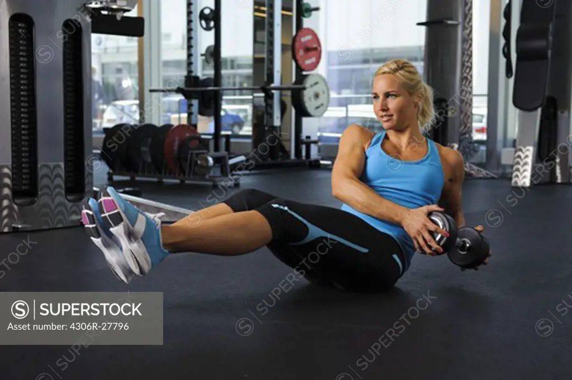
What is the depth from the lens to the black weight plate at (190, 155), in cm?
569.5
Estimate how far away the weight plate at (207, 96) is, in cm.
655.1
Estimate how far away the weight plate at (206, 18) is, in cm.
658.6
